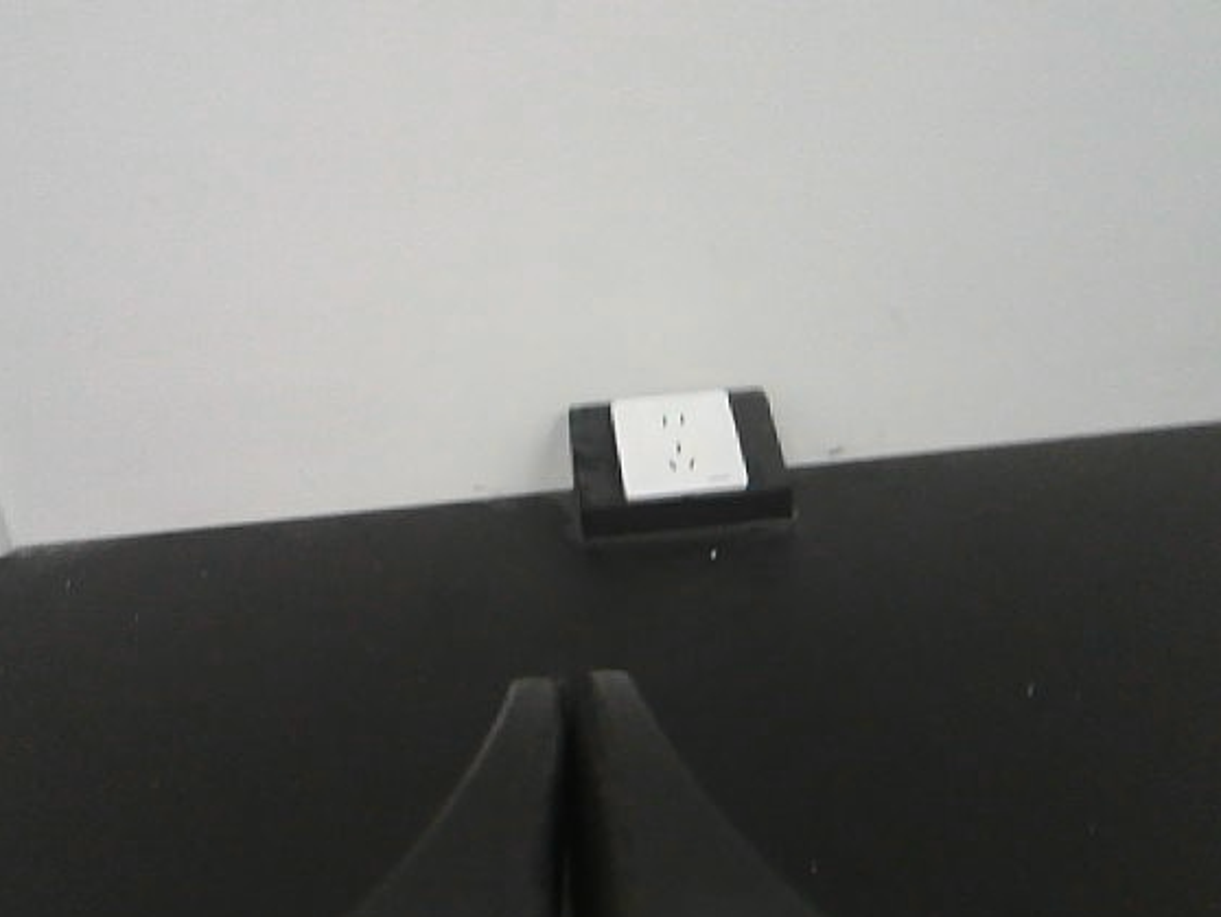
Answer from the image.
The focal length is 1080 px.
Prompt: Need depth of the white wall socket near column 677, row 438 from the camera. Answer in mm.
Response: Its depth is about 761 millimeters.

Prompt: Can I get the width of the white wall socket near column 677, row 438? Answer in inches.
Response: Just about 3.4 inches.

